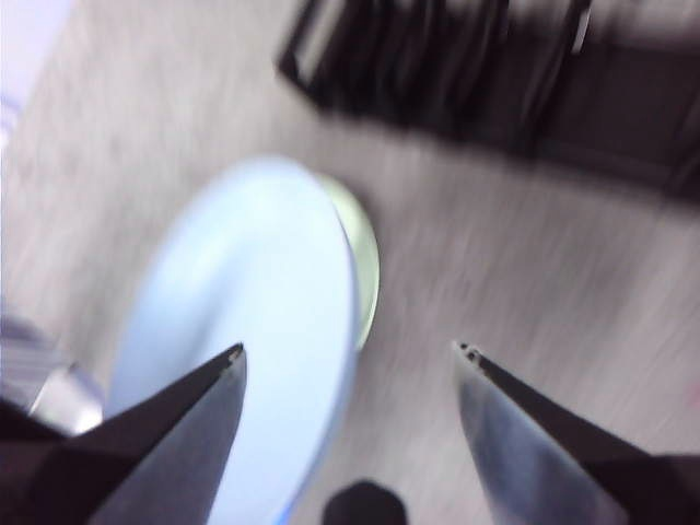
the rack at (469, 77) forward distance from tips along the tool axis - 307 mm
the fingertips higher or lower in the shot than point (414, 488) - Higher
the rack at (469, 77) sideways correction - Right by 86 mm
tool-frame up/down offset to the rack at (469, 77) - Up by 66 mm
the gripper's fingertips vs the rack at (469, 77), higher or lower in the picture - Lower
